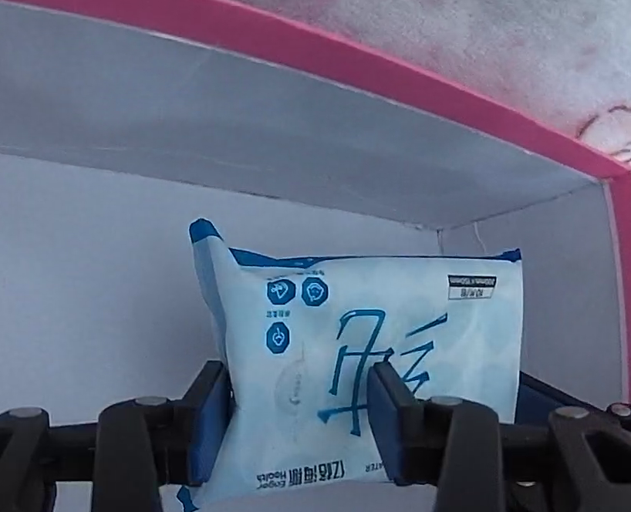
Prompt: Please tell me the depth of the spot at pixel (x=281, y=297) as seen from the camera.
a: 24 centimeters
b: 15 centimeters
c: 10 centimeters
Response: b

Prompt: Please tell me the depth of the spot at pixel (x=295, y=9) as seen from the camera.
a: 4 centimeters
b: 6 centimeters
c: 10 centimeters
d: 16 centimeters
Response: d

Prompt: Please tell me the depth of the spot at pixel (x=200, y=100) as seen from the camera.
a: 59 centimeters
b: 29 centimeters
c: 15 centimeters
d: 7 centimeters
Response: c

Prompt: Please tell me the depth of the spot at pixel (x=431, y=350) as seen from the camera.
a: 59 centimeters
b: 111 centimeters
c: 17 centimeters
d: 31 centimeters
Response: c

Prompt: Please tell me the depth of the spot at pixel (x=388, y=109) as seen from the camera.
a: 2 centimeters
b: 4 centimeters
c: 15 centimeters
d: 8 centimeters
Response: c

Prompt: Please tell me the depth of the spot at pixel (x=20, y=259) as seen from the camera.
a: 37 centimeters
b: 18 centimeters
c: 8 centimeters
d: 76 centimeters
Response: b

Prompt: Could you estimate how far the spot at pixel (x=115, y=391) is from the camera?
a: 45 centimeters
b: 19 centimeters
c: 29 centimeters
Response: b

